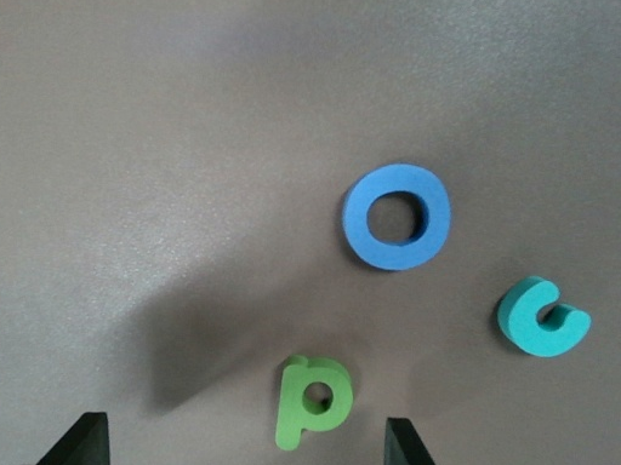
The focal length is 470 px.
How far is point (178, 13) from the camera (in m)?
0.142
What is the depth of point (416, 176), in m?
0.141
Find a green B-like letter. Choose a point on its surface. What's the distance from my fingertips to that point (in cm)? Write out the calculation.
Where the fingertips would meet: pixel (247, 439), depth ≈ 16.4 cm
Green B-like letter: pixel (301, 413), depth ≈ 15.9 cm
Forward = object depth − fingertip depth = 15.9 − 16.4 = -0.5 cm
Right of the fingertips ≈ 1.9 cm
Down from the fingertips ≈ -1.1 cm
Distance = √(forward² + right² + down²) = √((-0.5)² + 1.9² + (-1.1)²) = 2.3 cm
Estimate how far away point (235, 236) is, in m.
0.156
